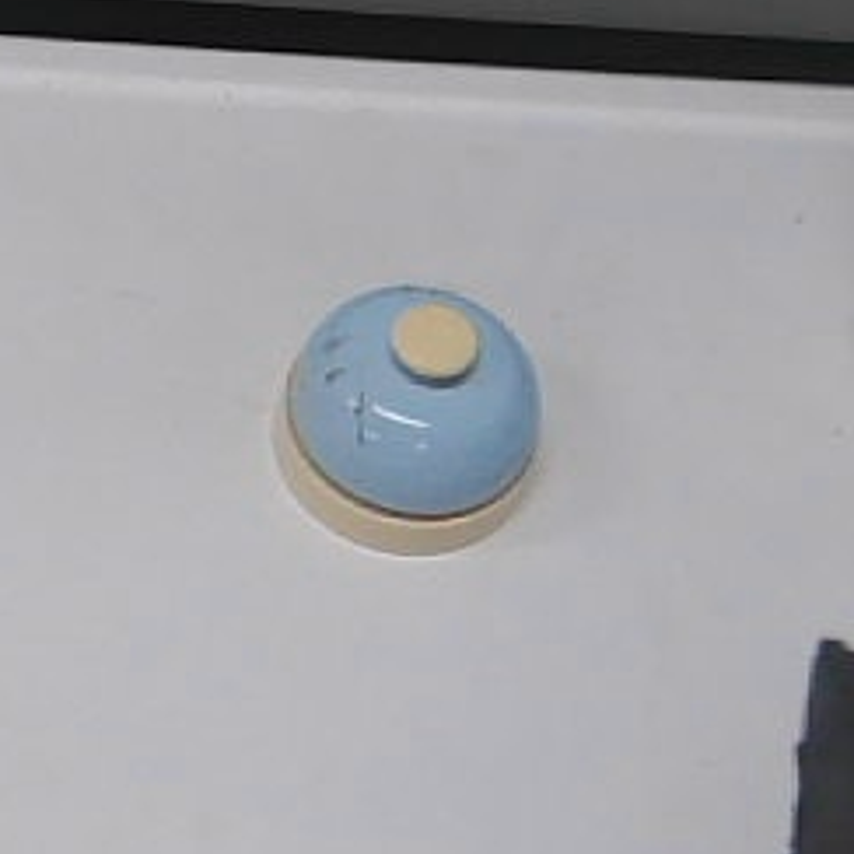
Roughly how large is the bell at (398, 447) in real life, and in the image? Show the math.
Actual size: about 6.1 cm
Endpoints: (366, 545), (451, 293)
Apparent size = sqrt((451 - 366)^2 + (545 - 293)^2) = 266 px
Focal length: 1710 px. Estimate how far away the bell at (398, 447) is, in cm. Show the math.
Depth = focal length * actual size / apparent size = 1710 * 6.1 / 266 = 39.2 cm
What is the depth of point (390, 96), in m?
0.487
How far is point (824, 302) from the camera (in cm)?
46.0
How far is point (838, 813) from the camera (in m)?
0.106
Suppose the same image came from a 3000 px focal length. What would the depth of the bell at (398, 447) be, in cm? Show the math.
Depth = focal length * actual size / apparent size = 3000 * 6.1 / 266 = 68.8 cm
